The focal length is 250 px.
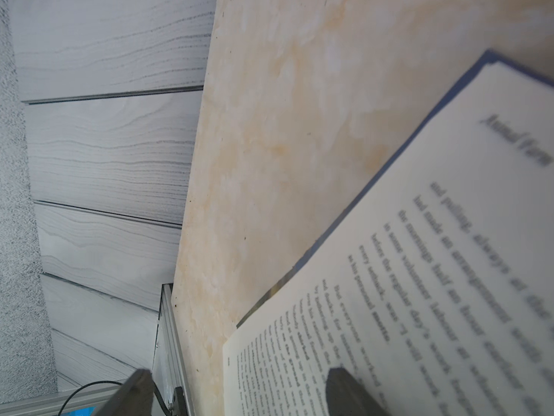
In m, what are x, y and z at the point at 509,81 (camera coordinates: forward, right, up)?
(0.084, 0.063, 0.032)

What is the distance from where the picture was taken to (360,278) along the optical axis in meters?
0.12

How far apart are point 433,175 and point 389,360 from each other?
2.65 inches

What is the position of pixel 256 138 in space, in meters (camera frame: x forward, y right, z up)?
(0.204, -0.018, 0.050)

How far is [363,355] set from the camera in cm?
11.4

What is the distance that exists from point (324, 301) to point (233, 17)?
0.26 metres

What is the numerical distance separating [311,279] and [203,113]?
25.7 cm

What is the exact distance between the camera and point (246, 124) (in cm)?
21.8

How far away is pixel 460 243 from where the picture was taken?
0.09m

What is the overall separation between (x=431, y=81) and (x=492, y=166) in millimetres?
35

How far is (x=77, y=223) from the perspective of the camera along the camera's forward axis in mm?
386

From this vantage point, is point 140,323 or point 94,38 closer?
point 94,38

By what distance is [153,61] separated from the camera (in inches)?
13.39

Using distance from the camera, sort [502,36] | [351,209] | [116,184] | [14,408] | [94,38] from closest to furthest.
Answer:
[502,36], [351,209], [94,38], [116,184], [14,408]

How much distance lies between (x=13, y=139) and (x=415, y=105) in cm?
49.6

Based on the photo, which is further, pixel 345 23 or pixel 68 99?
pixel 68 99

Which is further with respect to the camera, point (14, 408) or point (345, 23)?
point (14, 408)

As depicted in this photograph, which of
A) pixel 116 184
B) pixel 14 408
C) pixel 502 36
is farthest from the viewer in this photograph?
pixel 14 408

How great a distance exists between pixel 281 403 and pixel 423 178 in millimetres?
145

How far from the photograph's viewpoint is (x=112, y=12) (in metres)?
0.31

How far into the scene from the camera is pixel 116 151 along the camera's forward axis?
0.37 m

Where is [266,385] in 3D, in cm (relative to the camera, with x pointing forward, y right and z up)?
(16.9, -0.8, -11.4)

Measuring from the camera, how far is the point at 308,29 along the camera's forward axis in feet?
0.52
